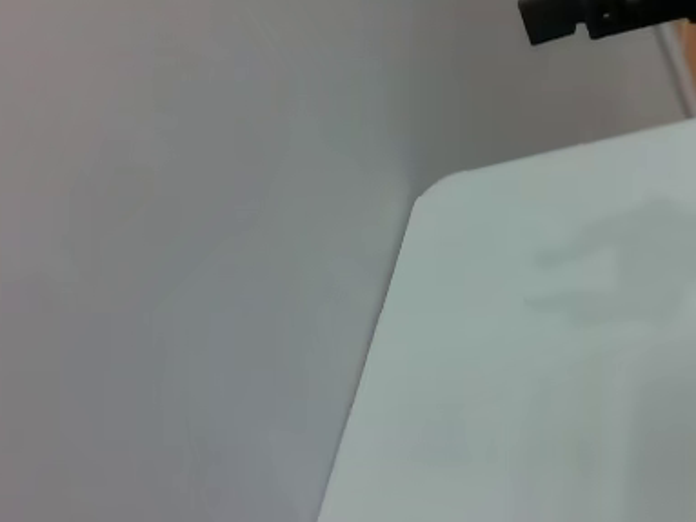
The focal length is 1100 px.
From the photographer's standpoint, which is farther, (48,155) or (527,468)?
(527,468)

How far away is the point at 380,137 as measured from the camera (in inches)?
27.01

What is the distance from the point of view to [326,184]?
62.1 centimetres

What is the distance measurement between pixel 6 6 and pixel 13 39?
1.3cm

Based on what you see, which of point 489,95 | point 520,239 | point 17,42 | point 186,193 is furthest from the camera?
point 489,95

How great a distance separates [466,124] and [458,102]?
0.055 feet

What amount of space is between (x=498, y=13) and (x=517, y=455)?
0.458 m

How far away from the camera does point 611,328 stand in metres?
0.559

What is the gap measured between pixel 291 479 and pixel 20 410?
0.179 meters

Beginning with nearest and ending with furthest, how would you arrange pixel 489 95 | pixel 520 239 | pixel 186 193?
1. pixel 186 193
2. pixel 520 239
3. pixel 489 95

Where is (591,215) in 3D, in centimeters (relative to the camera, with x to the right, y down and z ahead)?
(13.7, -2.5, 62.4)

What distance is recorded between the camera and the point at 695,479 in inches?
18.81

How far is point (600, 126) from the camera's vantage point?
3.546 feet

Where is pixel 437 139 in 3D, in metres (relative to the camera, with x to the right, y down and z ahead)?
(0.060, -0.083, 0.754)

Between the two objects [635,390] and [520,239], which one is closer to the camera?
[635,390]

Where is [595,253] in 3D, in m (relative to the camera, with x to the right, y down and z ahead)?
(0.134, -0.004, 0.601)

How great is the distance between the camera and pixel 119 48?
0.485m

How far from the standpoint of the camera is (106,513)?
44.2 cm

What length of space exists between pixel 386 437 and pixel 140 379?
0.528 ft

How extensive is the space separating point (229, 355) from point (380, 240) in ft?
0.567

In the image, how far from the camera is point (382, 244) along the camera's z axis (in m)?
0.668

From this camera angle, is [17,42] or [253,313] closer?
[17,42]

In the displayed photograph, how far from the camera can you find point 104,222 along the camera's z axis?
46.3 cm
